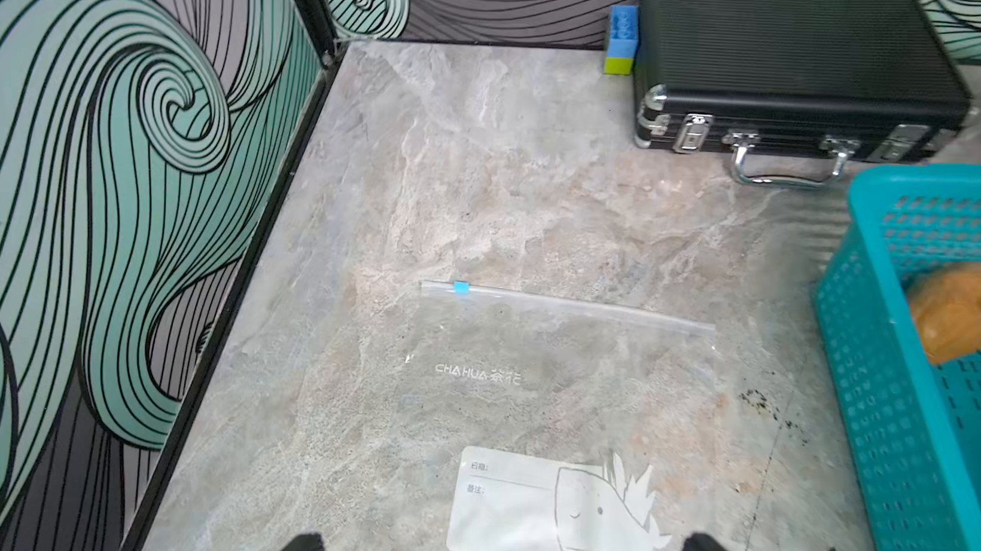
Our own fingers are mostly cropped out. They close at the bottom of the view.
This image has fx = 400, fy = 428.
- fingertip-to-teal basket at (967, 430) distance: 42.7 centimetres
